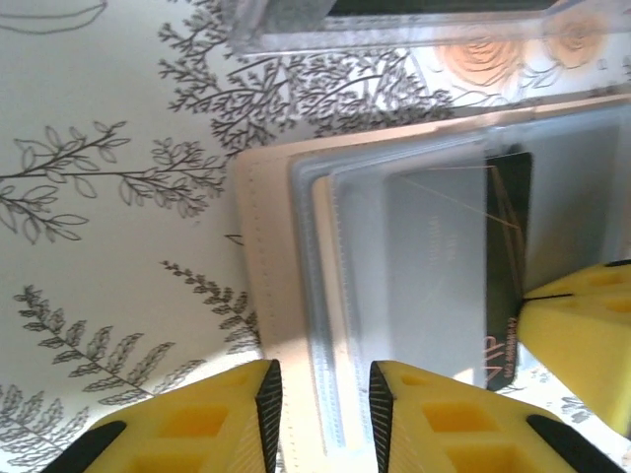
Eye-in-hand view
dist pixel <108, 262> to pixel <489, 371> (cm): 12.5
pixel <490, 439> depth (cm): 5.8
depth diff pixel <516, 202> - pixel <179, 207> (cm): 3.2
